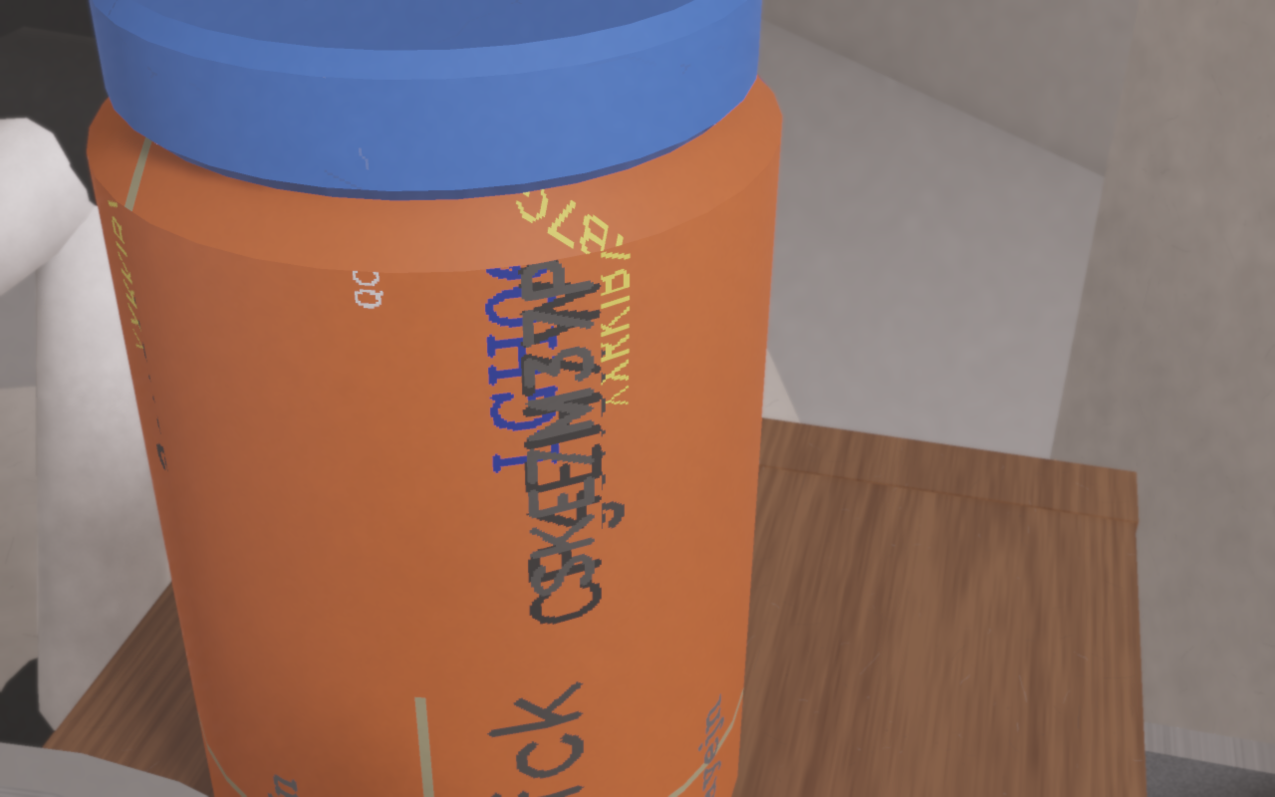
Prompt: Could you estimate how far the spot at (488, 10) is from the camera, in millimetres? Digits only.
Response: 148

Prompt: What distance is there between the spot at (1150, 294) and the spot at (540, 229), in millimetres? Digits only.
Response: 1275

Prompt: Nearer to camera: the spot at (644, 376), or the spot at (1150, 294)?
Response: spot at (644, 376)

Prompt: Of the two, the spot at (1043, 205) and the spot at (1024, 450), which is closest to the camera?
Response: spot at (1024, 450)

Prompt: How far does the spot at (540, 229) lie from the point of view of this shot, in millimetres? Digits only.
Response: 148

Prompt: Compute the depth of the spot at (388, 82) in camera coordinates. [millimetres] Digits only.
Response: 139

